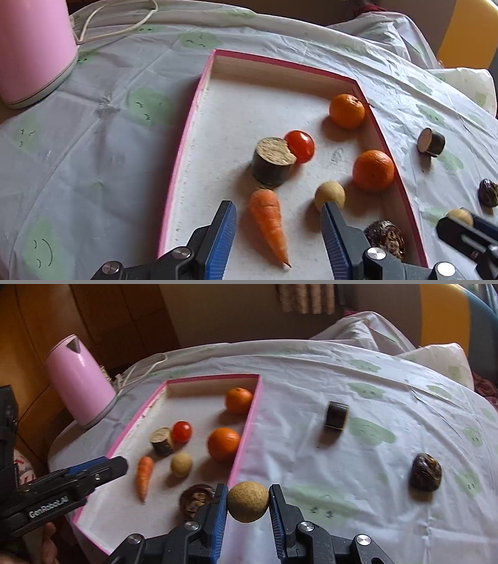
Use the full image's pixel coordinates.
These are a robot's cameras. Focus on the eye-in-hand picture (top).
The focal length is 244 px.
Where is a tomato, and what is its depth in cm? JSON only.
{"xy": [300, 145], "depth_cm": 20.8}
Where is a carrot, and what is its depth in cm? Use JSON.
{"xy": [269, 224], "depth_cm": 16.0}
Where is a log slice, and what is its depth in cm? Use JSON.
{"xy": [272, 161], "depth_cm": 18.4}
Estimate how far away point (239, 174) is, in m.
0.199
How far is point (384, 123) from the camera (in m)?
0.308
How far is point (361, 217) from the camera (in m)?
0.200
